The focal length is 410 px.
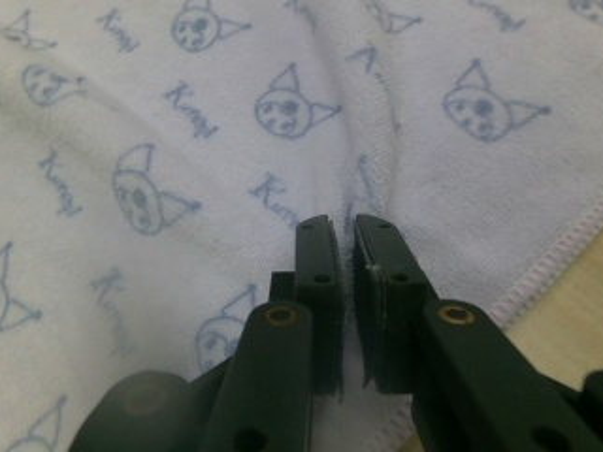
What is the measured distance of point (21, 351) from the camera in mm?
119

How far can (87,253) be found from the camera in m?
0.136

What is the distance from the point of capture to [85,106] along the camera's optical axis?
167 millimetres

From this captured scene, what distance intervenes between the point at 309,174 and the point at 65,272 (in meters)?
0.086

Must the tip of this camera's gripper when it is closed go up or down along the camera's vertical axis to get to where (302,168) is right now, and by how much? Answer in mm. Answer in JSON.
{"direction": "up", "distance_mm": 25}

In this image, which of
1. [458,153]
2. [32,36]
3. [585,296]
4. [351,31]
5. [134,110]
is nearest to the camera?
[585,296]

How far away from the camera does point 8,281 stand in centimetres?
13.6

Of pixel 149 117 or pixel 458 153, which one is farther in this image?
pixel 149 117

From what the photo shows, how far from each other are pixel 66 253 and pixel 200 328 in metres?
0.065

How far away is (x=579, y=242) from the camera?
0.305ft

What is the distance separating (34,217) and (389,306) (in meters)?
0.139

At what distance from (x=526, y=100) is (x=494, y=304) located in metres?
0.066

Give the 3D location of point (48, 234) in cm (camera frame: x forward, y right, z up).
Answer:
(14.5, -8.9, -0.3)

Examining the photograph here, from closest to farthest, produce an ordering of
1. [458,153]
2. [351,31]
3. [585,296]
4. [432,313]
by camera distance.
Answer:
1. [432,313]
2. [585,296]
3. [458,153]
4. [351,31]

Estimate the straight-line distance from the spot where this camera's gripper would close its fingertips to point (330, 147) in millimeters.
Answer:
36

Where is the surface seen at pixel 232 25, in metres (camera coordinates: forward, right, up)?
(0.172, -0.029, 0.085)

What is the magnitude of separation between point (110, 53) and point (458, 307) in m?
0.182

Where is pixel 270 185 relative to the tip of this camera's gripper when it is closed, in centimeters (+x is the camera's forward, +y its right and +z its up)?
(2.0, -2.0, 1.9)

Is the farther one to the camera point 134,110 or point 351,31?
point 134,110

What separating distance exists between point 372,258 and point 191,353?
0.173 ft

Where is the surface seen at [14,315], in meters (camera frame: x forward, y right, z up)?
(0.127, -0.089, -0.028)

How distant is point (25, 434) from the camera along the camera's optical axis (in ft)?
0.340

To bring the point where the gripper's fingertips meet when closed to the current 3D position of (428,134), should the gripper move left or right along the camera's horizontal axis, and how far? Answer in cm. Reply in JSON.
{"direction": "right", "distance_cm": 2.8}

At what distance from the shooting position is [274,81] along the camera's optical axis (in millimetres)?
156

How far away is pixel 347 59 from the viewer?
0.455 feet

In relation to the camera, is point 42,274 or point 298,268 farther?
point 42,274

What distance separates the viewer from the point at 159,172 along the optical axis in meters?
0.139
